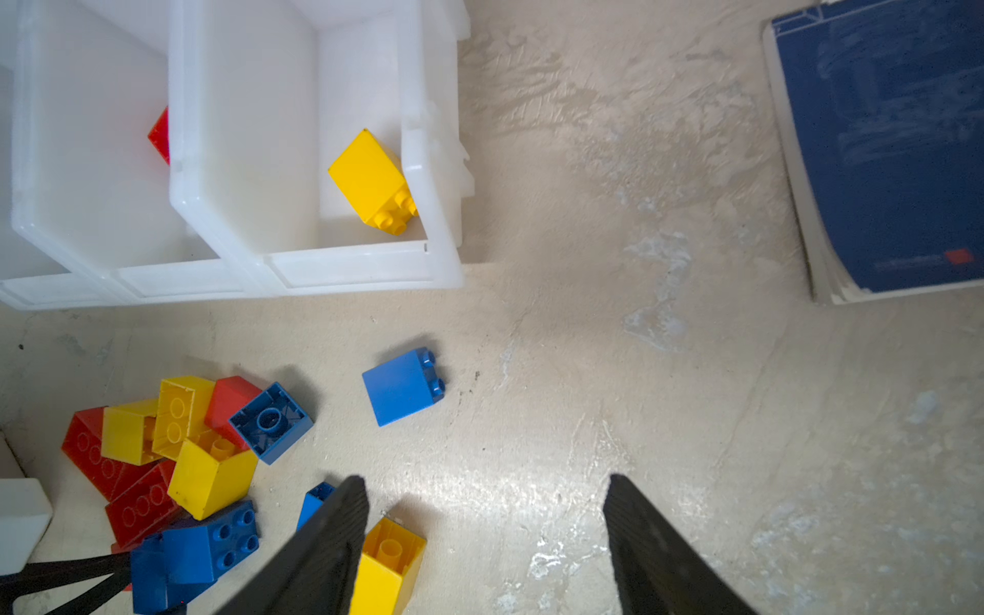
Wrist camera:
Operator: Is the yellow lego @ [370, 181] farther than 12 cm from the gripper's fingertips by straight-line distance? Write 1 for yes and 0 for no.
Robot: 1
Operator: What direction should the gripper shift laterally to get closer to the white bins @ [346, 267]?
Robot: left
